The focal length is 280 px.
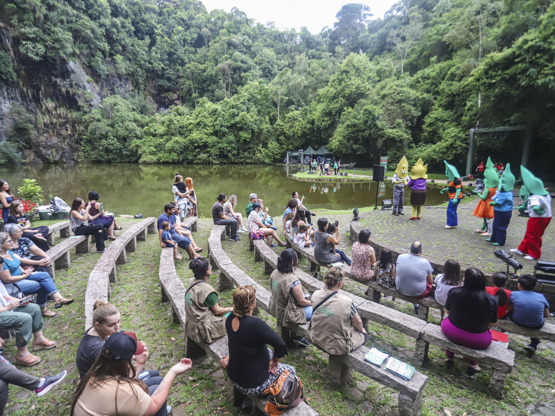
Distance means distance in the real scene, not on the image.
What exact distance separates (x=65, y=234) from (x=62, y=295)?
3.76 m

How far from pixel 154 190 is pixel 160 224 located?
13.8 metres

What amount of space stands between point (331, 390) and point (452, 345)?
1.44 m

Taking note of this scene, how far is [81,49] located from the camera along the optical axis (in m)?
38.0

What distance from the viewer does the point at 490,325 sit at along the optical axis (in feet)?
12.1

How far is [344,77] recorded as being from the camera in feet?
109

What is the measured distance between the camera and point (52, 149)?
3655 centimetres

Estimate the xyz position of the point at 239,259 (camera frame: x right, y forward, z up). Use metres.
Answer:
(-0.93, 6.74, -1.25)

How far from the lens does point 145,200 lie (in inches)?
619

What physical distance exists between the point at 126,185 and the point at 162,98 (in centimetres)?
3805

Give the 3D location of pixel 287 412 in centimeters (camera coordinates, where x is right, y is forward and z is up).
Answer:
(8, 226, -165)

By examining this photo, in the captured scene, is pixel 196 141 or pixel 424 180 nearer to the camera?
pixel 424 180

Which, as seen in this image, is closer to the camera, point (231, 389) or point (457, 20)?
point (231, 389)

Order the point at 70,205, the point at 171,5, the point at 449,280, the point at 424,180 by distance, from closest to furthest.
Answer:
the point at 449,280 < the point at 424,180 < the point at 70,205 < the point at 171,5

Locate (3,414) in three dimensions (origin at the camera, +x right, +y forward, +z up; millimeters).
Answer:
(-2475, 2497, -1864)

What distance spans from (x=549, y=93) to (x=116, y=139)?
43675 mm

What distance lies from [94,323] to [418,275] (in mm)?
3960

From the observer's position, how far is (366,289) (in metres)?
5.37

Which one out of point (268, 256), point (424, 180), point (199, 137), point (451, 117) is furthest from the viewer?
point (199, 137)

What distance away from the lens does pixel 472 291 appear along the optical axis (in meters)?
3.03

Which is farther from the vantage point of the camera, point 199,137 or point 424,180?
point 199,137

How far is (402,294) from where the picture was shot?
4.29 meters

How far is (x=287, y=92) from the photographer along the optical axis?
1623 inches
